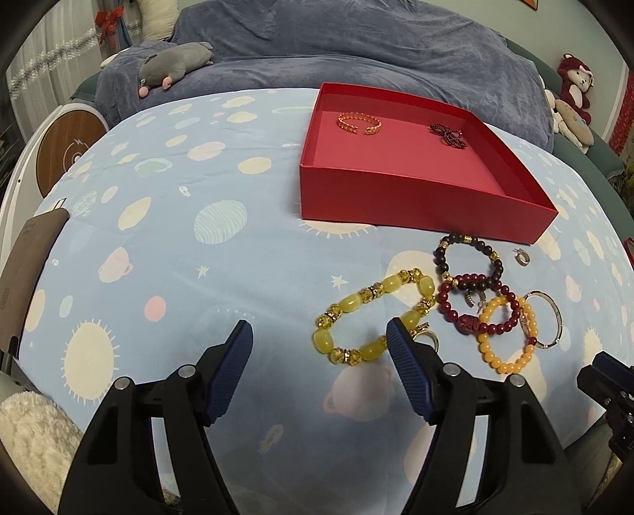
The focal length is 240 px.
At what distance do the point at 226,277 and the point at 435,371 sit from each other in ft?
0.44

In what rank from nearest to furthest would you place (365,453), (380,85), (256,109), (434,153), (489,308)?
(365,453), (489,308), (434,153), (256,109), (380,85)

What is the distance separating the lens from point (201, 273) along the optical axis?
0.15 m

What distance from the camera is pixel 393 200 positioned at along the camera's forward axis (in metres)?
0.16

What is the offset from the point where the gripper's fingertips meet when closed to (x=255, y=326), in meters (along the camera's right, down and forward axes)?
(-0.036, 0.006, 0.005)

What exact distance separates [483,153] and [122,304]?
44.0 cm

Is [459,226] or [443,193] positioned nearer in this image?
[443,193]

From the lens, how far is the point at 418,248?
0.570ft

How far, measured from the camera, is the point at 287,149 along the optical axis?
0.25 meters

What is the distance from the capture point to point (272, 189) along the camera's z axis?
0.680 feet

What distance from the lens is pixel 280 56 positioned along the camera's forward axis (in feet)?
2.98

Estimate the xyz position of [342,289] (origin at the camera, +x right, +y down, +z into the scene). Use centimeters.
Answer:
(1.6, 2.0, 15.2)

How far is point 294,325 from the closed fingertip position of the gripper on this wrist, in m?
0.02

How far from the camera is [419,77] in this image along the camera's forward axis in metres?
0.73

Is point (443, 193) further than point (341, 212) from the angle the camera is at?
No

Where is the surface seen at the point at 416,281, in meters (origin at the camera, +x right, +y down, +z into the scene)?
(0.068, 0.017, 0.156)

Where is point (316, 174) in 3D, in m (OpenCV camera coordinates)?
(-0.001, -0.053, 0.149)

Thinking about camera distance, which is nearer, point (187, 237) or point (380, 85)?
point (187, 237)

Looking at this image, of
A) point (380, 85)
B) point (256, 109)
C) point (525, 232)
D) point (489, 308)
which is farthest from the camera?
point (380, 85)

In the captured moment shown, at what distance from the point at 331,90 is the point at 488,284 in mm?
316

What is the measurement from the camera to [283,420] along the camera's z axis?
0.346ft

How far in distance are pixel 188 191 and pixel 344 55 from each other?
1148 mm

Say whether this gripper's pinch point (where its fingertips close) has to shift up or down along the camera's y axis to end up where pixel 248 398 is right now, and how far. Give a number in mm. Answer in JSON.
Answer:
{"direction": "down", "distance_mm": 41}

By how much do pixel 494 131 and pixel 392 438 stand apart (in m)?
0.58

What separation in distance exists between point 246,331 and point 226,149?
227 millimetres

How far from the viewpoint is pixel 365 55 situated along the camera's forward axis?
0.86 meters

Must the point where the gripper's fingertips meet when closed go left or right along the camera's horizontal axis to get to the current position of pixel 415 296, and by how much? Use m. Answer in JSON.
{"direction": "right", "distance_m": 0.065}
